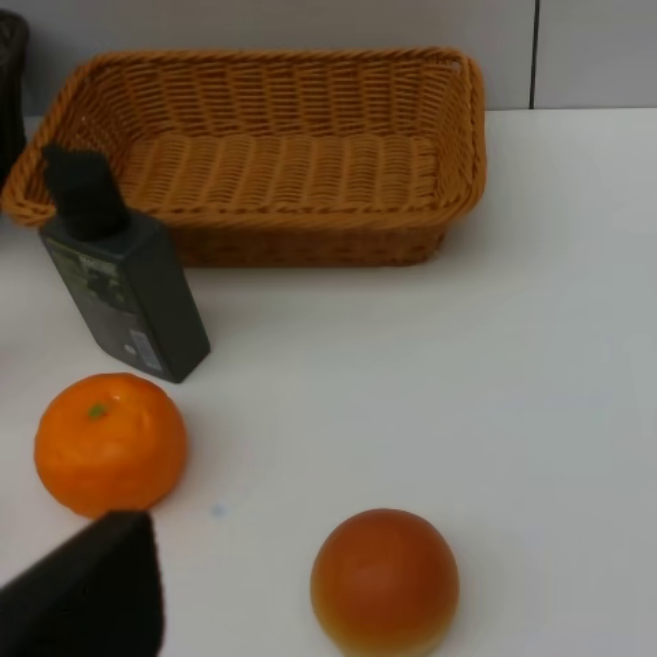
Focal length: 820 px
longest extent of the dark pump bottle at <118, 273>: 14.8cm
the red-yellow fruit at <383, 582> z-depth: 34.7cm
